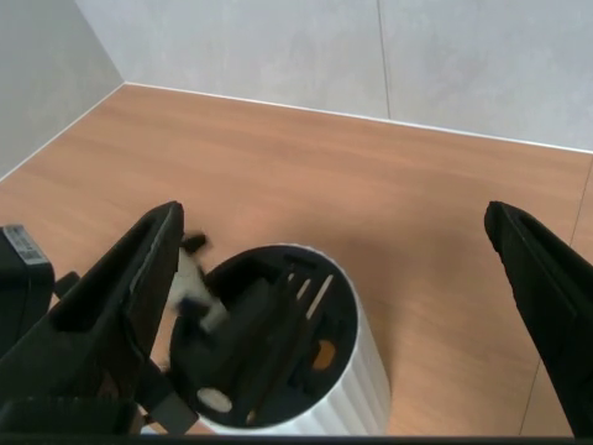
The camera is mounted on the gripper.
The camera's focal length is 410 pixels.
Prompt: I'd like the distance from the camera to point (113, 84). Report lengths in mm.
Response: 1078 mm

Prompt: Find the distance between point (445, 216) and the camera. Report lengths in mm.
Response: 552 mm

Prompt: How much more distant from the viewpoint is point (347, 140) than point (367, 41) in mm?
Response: 104 mm

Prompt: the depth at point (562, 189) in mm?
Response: 510 mm

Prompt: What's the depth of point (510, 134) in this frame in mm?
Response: 577 mm

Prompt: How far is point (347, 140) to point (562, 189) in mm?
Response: 335 mm

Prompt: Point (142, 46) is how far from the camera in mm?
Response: 923 mm

